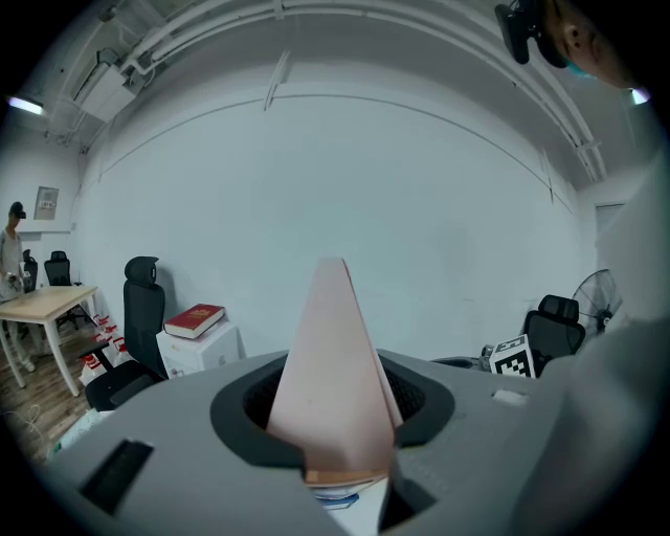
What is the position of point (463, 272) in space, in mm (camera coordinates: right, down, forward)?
(708, 19, 723)

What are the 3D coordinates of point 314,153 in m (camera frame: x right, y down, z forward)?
(-0.092, -0.565, 0.666)

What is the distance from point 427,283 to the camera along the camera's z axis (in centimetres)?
72.8

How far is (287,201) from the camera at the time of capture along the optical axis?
0.692 metres

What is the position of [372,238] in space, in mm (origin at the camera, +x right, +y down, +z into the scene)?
(178, -144, 709)

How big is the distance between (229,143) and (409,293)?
126.8 centimetres

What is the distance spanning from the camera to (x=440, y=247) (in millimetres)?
710

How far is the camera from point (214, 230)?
2.319 ft

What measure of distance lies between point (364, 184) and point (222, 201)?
727 millimetres

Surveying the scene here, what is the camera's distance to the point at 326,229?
70.6 cm

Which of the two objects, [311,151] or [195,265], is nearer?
[311,151]

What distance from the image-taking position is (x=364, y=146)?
2.162 feet

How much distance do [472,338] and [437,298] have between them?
44.5cm

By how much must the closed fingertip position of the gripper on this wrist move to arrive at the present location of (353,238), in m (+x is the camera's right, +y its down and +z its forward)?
(0.082, -0.196, 0.599)

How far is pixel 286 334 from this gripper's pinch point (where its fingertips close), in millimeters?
751

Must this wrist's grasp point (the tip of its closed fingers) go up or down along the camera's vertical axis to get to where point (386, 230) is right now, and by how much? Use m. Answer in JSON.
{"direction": "up", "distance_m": 0.233}

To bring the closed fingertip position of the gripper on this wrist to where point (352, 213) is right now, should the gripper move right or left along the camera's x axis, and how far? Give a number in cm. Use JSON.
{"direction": "right", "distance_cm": 7.8}

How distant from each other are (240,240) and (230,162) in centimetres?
44.1

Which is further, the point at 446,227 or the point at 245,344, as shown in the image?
the point at 245,344

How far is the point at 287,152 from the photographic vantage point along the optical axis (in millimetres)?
665

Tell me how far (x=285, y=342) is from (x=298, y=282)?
339mm

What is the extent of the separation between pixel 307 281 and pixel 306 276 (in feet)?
0.066

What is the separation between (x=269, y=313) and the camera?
75.0 centimetres

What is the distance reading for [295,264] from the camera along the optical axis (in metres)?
0.723
